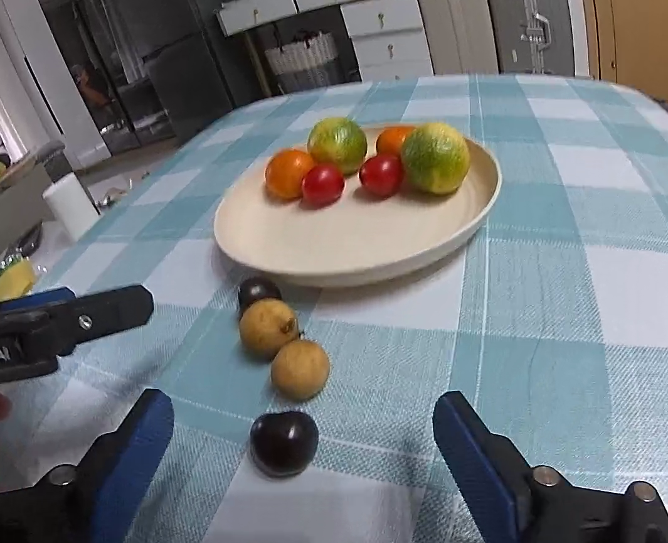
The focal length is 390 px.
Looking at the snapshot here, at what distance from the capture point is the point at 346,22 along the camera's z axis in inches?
70.82

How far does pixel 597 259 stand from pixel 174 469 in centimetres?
28.3

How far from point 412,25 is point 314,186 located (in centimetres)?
189.2

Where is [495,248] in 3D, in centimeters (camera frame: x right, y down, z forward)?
(10.9, -1.6, 24.2)

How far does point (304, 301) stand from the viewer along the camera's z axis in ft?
0.80

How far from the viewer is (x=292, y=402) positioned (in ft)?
0.61

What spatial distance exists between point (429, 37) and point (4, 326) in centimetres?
212.9

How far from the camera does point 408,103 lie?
0.51 m

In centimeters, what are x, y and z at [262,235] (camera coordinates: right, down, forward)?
(-5.8, -2.9, 30.8)

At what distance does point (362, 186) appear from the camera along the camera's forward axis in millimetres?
308

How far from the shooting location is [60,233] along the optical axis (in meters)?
0.85

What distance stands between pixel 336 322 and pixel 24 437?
24.9 centimetres

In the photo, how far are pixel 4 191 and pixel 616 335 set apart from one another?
5.495 ft

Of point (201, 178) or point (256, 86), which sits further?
point (256, 86)

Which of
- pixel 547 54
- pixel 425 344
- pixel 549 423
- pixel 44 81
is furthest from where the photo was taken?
pixel 44 81

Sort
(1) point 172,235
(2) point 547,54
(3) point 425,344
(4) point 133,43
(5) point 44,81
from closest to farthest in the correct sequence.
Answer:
(3) point 425,344, (1) point 172,235, (2) point 547,54, (4) point 133,43, (5) point 44,81

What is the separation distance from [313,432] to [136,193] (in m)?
0.47

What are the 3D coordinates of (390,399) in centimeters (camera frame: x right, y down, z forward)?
(2.8, 6.2, 17.9)

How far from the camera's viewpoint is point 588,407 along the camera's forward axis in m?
0.14

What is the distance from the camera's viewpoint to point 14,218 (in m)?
1.07

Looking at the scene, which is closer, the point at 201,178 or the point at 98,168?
the point at 201,178

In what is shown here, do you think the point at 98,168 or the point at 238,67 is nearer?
the point at 238,67

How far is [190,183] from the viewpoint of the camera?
0.45 meters
